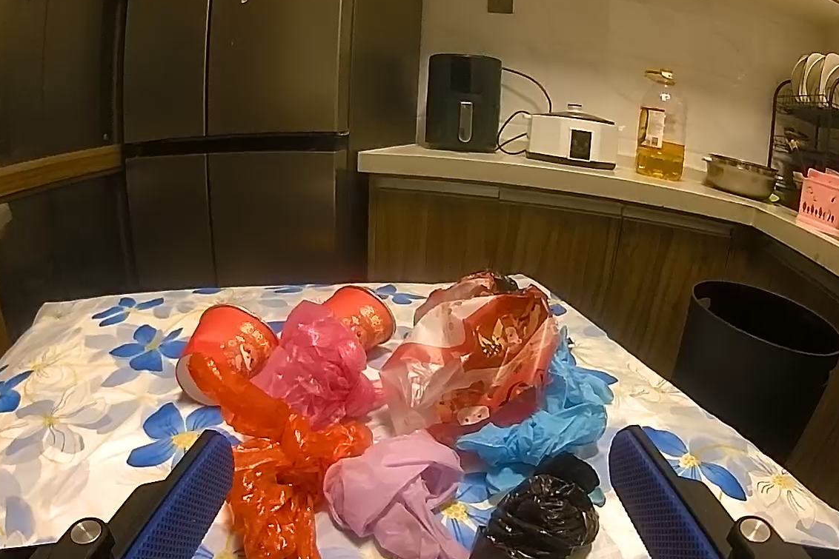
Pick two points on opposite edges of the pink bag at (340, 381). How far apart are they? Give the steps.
Physical size ≈ 9.0 cm
Edge pixels: (280, 338), (375, 406)
Size in the image = sqrt((375 - 280)^2 + (406 - 338)^2) = 117 px
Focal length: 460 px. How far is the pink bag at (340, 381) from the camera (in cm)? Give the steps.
Depth = focal length * physical size / size in the image = 460 * 9.0 / 117 = 35.4 cm
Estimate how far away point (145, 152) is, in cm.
106.7
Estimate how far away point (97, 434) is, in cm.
28.7
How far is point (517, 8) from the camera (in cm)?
129.4
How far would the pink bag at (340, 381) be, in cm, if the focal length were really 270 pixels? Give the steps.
Depth = focal length * physical size / size in the image = 270 * 9.0 / 117 = 20.8 cm
